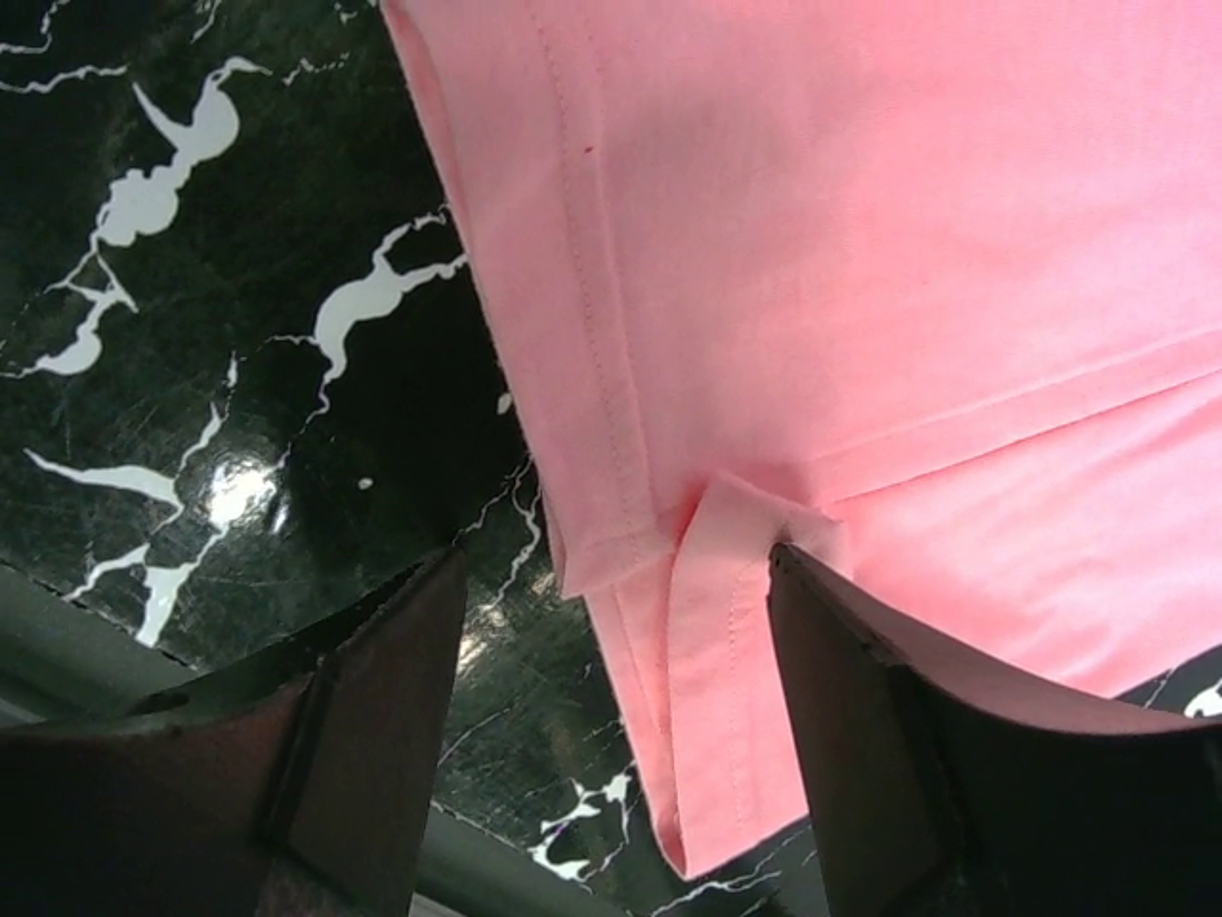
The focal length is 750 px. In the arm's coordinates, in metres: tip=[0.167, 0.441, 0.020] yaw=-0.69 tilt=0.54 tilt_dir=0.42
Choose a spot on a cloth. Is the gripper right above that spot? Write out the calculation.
Cloth: at (850, 281)
Spot straight below the gripper: (607, 559)
Offset right in the image ≈ 0.050 m
Offset up in the image ≈ 0.052 m
Image right, in the arm's axes = (cos(yaw), sin(yaw)) = (cos(-0.69), sin(-0.69)) = (0.771, -0.637)
Image up, in the arm's axes = (-sin(yaw), cos(yaw)) = (0.637, 0.771)
Move = offset right × image right + offset up × image up = 0.050 × (0.771, -0.637) + 0.052 × (0.637, 0.771) = (0.072, 0.008) m
Target = tip + move = (0.167, 0.441) + (0.072, 0.008) = (0.239, 0.449) m
Length of the move = √(0.072² + 0.008²) = 0.072 m
Lined up (within 0.02 m)? 0.072 ≥ 0.02, so no
